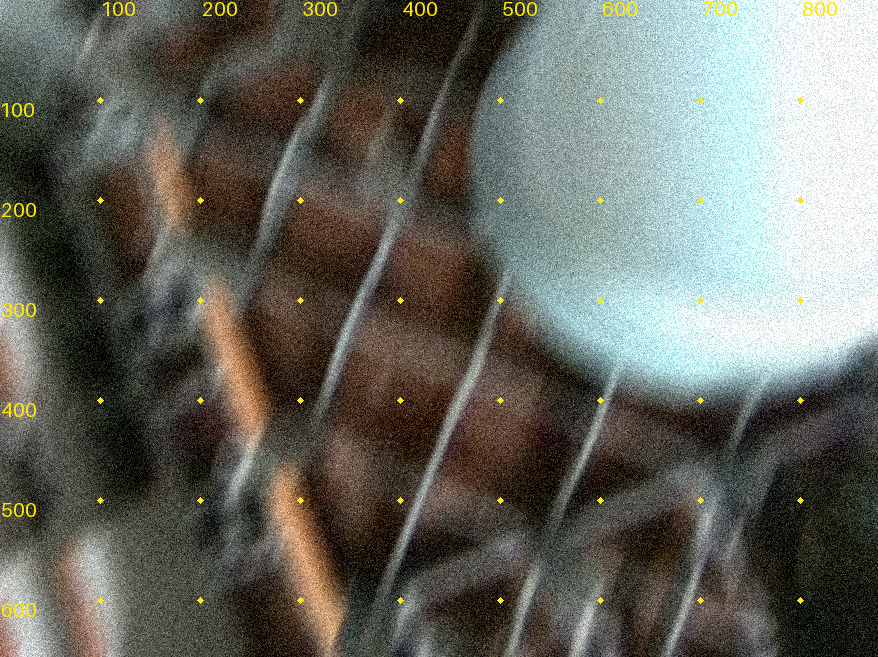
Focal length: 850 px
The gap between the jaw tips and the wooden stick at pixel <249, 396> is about 163 mm.
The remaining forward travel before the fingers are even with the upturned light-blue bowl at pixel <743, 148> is 95 mm.
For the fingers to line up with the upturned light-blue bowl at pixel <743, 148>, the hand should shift 87 mm right.
